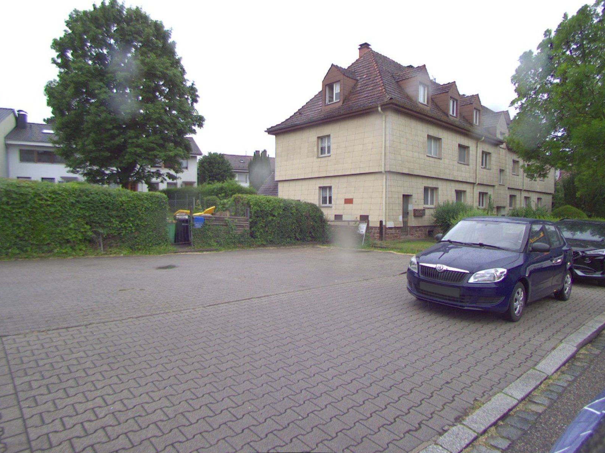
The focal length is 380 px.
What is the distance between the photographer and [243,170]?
186ft

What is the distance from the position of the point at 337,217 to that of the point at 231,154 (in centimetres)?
4507

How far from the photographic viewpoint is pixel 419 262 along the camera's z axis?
5.94 m

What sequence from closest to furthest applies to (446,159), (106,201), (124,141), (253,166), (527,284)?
(527,284) < (106,201) < (446,159) < (124,141) < (253,166)

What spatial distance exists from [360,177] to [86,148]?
18879 millimetres

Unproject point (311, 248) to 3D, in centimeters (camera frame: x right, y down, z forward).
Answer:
(35, 88, 1593)

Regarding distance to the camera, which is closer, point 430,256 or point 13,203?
point 430,256

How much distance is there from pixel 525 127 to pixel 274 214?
10184mm

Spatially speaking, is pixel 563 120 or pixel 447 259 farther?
pixel 563 120

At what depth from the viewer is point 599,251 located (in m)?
8.65

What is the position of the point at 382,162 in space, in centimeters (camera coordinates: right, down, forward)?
(373, -286, 1752)

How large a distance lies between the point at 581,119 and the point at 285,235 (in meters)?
11.5

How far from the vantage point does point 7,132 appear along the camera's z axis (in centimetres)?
3610

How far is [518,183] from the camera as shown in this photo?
29553mm

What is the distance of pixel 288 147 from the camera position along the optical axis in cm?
2222

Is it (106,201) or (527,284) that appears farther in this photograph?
(106,201)

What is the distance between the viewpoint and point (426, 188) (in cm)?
2077

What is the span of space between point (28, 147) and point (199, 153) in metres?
16.5

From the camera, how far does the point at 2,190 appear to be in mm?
9836

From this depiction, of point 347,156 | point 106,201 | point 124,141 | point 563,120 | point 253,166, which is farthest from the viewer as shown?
point 253,166

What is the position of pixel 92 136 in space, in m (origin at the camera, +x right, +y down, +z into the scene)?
(-13.95, -5.76, 24.58)

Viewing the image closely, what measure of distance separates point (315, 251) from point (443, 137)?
11.3m

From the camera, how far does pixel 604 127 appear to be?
11.3m
